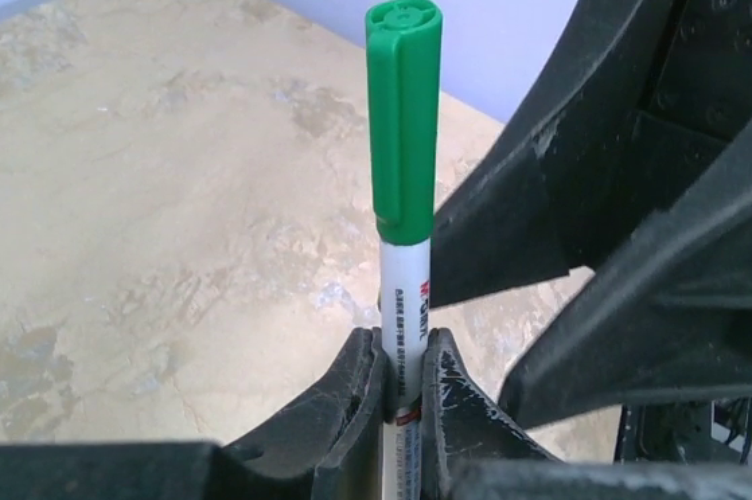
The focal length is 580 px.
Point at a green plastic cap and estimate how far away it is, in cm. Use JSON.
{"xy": [404, 20], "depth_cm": 8.9}
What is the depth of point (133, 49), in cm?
59.9
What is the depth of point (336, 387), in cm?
9.9
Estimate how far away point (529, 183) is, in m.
0.14
